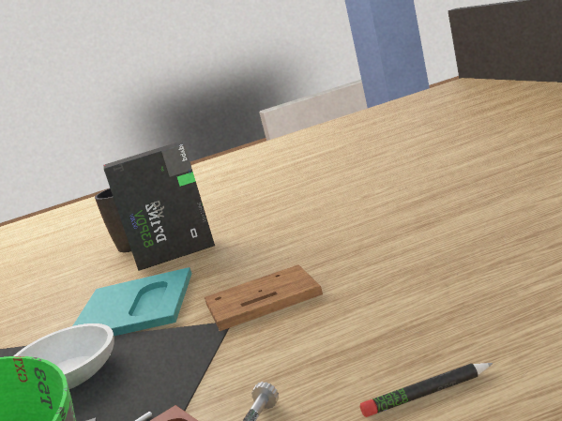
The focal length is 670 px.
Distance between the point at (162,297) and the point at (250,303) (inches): 4.5
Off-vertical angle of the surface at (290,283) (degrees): 90
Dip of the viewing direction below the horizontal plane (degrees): 17
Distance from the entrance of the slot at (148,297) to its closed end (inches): 0.3
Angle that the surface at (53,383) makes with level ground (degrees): 84
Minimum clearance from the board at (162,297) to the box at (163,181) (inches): 2.2
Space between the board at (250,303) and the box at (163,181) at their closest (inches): 7.0
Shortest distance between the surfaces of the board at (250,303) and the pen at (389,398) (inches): 7.4
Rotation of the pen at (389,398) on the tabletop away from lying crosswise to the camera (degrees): 15
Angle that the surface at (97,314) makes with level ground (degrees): 0
